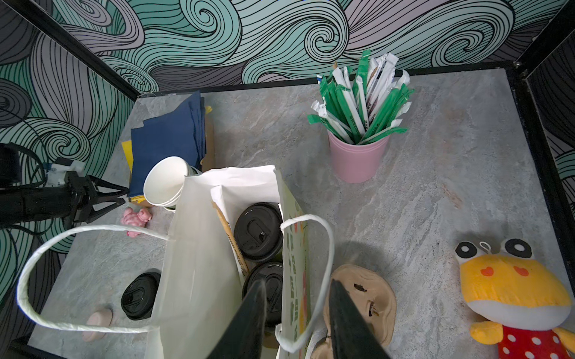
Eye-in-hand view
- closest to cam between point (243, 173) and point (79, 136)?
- point (243, 173)
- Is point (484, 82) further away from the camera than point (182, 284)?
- yes
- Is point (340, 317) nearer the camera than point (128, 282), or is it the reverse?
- point (340, 317)
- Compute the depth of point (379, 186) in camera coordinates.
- 44.3 cm
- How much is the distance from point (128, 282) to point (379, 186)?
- 63.6 cm
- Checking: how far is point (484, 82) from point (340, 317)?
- 64.1 cm
